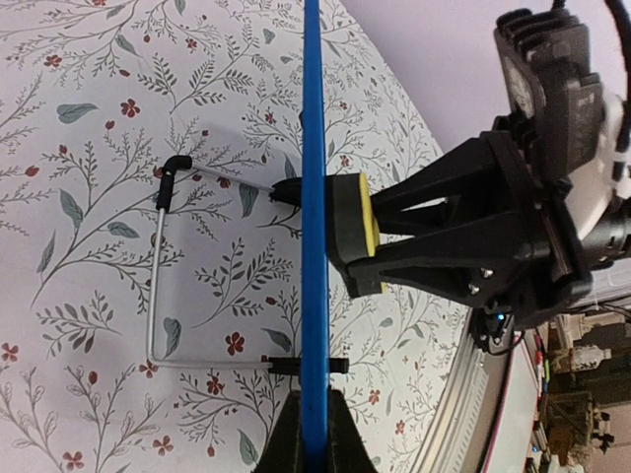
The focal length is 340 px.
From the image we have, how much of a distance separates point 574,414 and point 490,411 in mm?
3346

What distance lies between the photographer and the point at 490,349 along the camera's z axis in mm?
522

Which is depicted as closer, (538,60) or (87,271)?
(538,60)

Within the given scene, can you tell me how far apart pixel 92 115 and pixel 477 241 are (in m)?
0.260

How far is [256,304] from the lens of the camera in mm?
258

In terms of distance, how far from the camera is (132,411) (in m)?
0.172

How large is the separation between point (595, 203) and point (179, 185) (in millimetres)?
256

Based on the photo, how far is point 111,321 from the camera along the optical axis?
0.598 ft

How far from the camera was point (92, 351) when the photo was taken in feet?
0.552

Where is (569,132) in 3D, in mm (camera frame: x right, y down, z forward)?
(74, -29, 74)

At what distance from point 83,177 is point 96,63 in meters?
0.104

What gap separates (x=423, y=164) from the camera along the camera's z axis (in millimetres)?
532

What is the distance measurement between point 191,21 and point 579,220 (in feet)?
1.205

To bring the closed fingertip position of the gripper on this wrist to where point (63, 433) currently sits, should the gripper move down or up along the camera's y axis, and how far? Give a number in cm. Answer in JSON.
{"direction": "down", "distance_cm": 6.9}

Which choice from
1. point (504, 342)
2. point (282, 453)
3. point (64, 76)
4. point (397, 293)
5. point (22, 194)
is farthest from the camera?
point (504, 342)

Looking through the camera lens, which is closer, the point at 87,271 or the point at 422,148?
the point at 87,271

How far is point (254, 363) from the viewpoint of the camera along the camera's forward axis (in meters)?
0.240

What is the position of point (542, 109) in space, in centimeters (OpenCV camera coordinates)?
(6.2, -3.3, 7.2)

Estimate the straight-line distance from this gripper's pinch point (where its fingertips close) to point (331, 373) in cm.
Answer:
20.9

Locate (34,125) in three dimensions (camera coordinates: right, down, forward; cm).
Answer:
(-19.5, -7.4, 17.1)

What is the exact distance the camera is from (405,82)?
1.986 feet

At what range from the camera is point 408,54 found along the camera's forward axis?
0.569m

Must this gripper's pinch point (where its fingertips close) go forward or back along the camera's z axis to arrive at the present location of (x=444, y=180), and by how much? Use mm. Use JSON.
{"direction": "forward", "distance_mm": 50}

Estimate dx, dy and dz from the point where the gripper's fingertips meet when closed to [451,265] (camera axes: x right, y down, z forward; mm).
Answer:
(57, -38, 38)

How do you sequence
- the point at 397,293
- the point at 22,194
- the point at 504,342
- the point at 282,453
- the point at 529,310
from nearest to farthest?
the point at 282,453
the point at 529,310
the point at 22,194
the point at 397,293
the point at 504,342

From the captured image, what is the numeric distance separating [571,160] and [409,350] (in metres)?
0.333

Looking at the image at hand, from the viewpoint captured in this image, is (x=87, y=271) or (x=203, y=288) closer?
(x=87, y=271)
